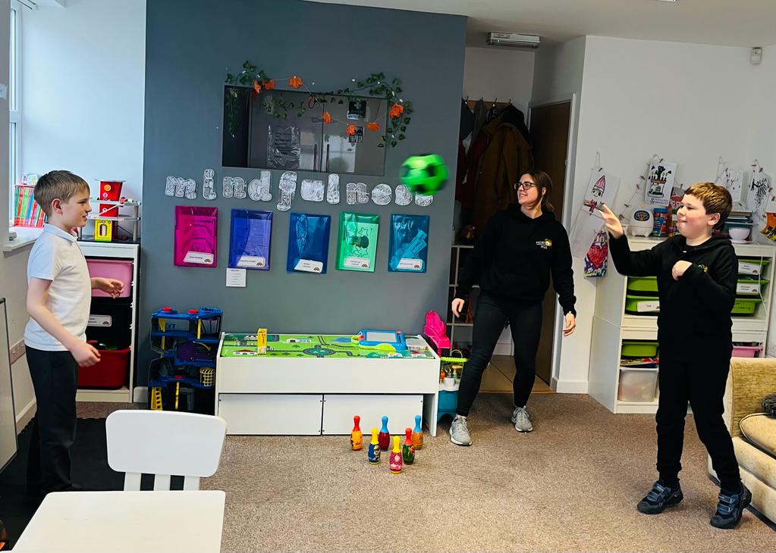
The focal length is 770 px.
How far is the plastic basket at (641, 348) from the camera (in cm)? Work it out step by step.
Opposite edges: (621, 348), (657, 348)
Physical span ≈ 22.1 cm
Span in pixels = 657 - 621 = 36 px
Distance = focal length * physical span / span in pixels = 770 * 22.1 / 36 = 472.7 cm
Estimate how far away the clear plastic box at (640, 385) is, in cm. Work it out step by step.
Opposite edges: (618, 385), (657, 385)
Physical span ≈ 23.9 cm
Span in pixels = 657 - 618 = 39 px
Distance = focal length * physical span / span in pixels = 770 * 23.9 / 39 = 471.9 cm
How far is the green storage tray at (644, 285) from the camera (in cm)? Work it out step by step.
Opposite edges: (626, 285), (657, 285)
Physical span ≈ 18.7 cm
Span in pixels = 657 - 626 = 31 px
Distance = focal length * physical span / span in pixels = 770 * 18.7 / 31 = 464.5 cm
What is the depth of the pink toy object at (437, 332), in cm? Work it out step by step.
Opposite edges: (429, 311), (442, 353)
Physical span ≈ 25.4 cm
Span in pixels = sqrt((442 - 429)^2 + (353 - 311)^2) = 44 px
Distance = focal length * physical span / span in pixels = 770 * 25.4 / 44 = 444.5 cm
